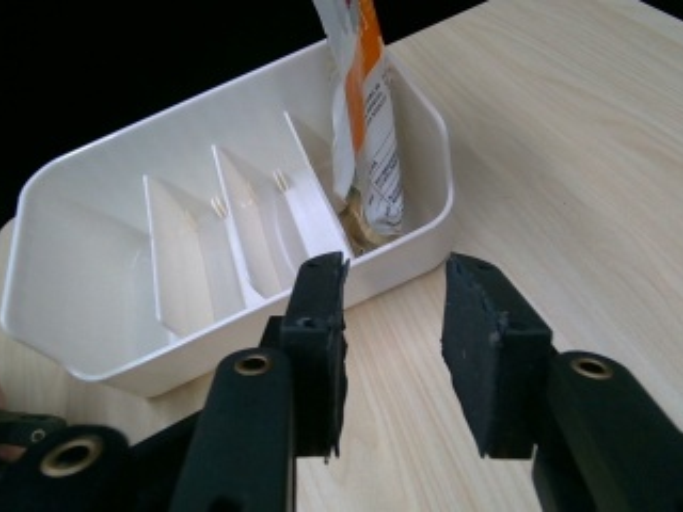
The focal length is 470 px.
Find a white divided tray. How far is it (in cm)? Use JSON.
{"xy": [176, 218], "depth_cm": 32.1}
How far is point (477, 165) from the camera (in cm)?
32.6
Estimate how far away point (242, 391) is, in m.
0.06
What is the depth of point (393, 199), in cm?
25.1
